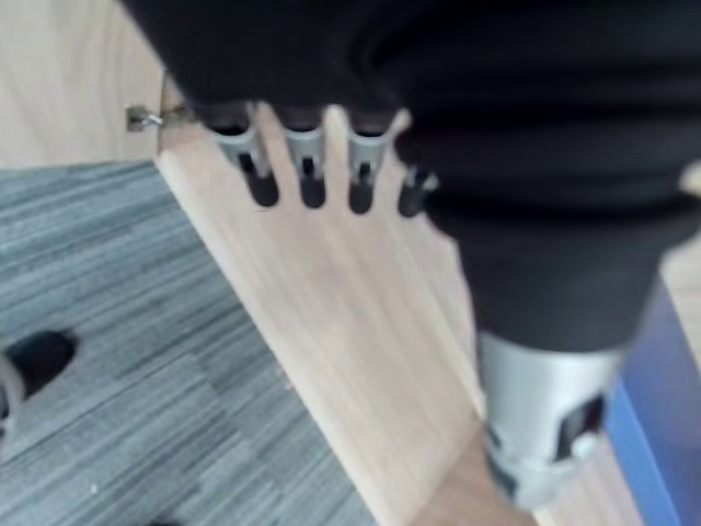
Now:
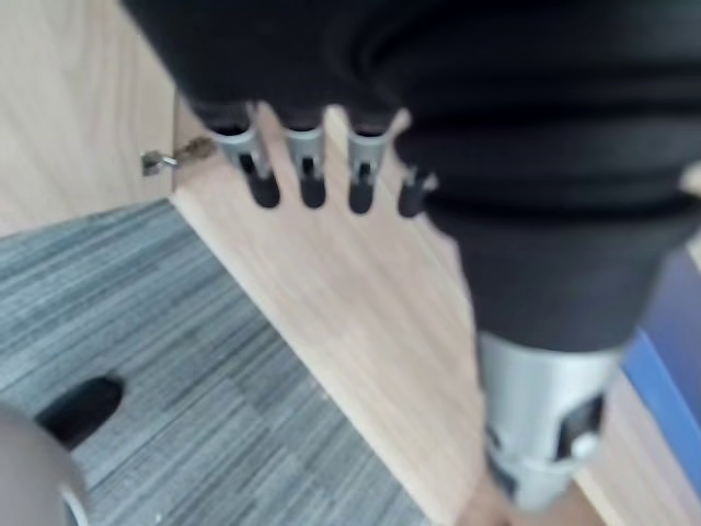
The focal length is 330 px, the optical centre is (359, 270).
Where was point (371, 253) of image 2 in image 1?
[356, 248]
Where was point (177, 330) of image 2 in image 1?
[144, 297]
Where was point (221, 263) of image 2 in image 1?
[199, 236]
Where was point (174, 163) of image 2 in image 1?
[160, 123]
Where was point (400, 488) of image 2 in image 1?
[353, 490]
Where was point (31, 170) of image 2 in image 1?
[7, 104]
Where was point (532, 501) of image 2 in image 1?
on the gripper
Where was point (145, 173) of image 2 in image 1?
[129, 128]
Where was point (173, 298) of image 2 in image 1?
[144, 264]
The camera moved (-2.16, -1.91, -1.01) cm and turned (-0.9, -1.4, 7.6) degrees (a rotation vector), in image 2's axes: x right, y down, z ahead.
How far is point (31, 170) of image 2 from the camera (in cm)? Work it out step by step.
Match in image 1: (7, 104)
Lens distortion: too large to triangulate
Depth by eye ≈ 32.7 cm
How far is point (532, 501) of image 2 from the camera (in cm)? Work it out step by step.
Match in image 1: it moves with the camera, so can't triangulate
Depth by eye ≈ 5.1 cm
